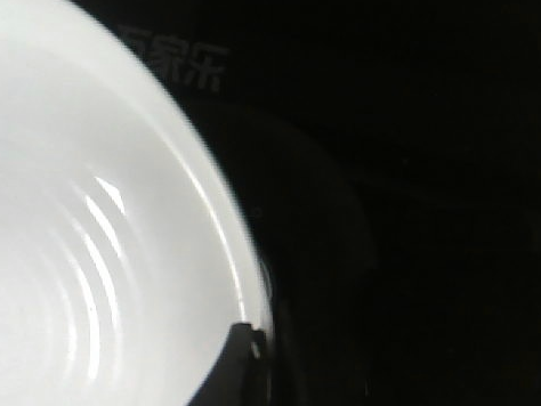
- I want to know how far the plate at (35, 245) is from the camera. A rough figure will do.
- The distance from the camera to the plate at (35, 245) is 13 cm.
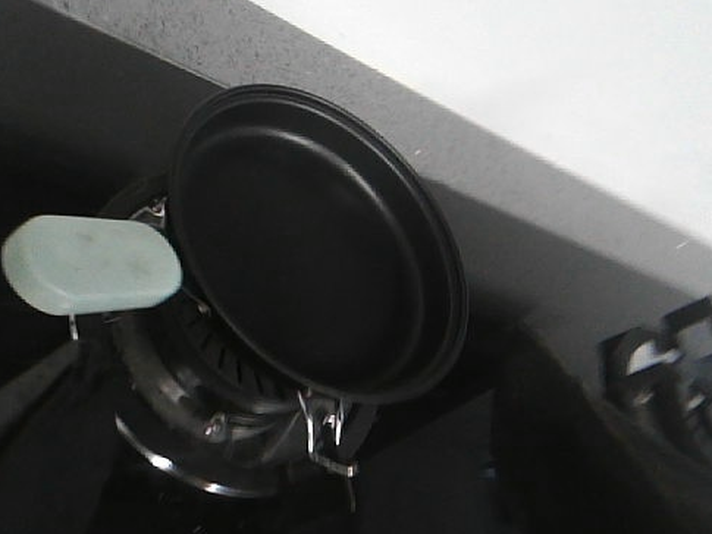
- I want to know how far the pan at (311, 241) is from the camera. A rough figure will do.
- The distance from the camera to the pan at (311, 241) is 35 cm.
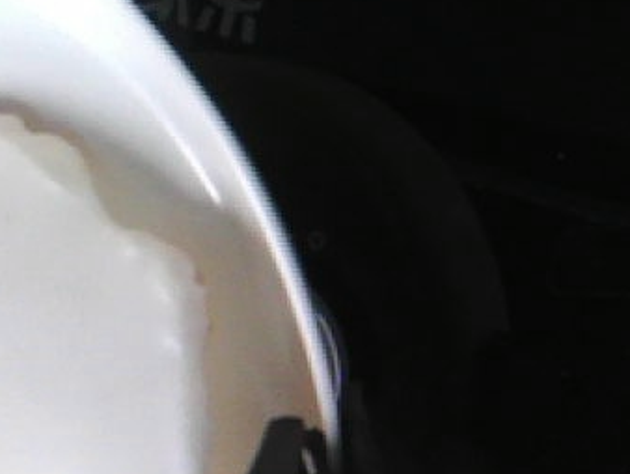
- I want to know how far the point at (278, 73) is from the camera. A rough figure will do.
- The distance from the camera to the point at (278, 73) is 18 cm.
